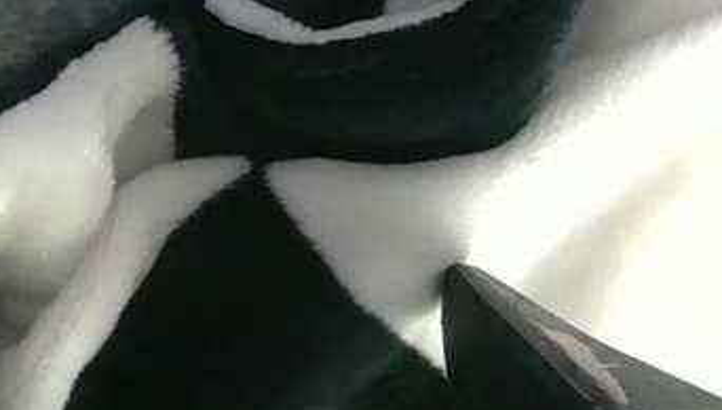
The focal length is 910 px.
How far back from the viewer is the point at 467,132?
0.140 meters

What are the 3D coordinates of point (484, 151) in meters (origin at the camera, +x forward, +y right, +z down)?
(0.144, 0.018, -0.008)

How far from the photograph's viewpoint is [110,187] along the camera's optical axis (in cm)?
14.0

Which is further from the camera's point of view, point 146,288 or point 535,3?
point 146,288

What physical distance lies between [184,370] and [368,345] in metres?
0.031

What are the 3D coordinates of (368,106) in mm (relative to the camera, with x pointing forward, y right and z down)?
(136, 1, -15)

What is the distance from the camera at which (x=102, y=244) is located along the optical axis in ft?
0.460

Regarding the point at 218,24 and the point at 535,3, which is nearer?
the point at 535,3

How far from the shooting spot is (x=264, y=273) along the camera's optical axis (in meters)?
0.149

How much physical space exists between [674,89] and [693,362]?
0.056m

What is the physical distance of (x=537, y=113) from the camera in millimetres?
147

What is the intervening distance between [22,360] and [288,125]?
55 mm

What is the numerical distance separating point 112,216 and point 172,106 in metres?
0.022

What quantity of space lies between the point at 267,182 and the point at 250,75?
1.8 cm

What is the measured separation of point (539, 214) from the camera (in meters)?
0.152

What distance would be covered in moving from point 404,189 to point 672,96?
0.050 metres

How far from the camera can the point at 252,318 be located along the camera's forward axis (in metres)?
0.148

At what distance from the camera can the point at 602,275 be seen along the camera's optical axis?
0.538 ft

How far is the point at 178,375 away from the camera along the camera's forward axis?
0.491 ft

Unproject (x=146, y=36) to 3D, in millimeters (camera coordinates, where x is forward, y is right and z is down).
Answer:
(146, -35, -28)
